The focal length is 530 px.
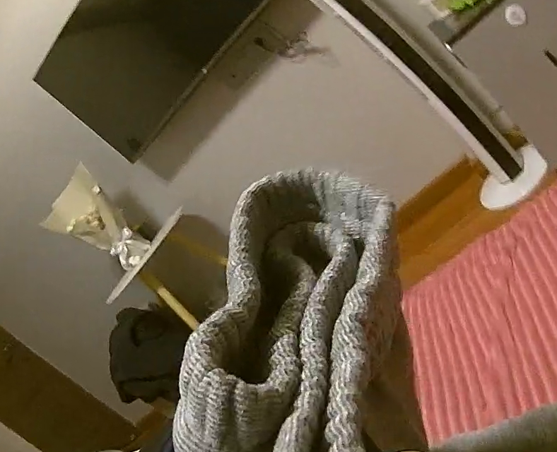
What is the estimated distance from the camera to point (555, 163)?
1360 mm

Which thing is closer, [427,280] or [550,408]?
[550,408]

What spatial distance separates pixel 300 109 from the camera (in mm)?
1867

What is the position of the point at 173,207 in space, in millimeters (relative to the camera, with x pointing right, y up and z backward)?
(-423, 78, -2114)

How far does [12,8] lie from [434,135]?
5.510ft

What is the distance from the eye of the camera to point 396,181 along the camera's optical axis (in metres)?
1.92

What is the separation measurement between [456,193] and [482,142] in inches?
14.22

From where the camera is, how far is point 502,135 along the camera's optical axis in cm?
162.2

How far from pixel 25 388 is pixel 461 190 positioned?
253.5 cm

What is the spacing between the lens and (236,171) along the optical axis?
6.602 feet

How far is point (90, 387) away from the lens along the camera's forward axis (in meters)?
2.69

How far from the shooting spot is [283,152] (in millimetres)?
1949

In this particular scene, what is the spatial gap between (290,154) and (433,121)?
53.8 centimetres

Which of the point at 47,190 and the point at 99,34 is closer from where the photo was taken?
the point at 99,34

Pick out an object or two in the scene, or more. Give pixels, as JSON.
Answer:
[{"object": "pants", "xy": [309, 364]}]

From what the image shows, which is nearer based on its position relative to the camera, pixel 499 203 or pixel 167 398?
pixel 499 203

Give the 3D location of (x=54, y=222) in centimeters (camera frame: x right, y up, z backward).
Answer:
(-87.7, 3.5, -195.2)

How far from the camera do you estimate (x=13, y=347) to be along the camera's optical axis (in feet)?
8.61
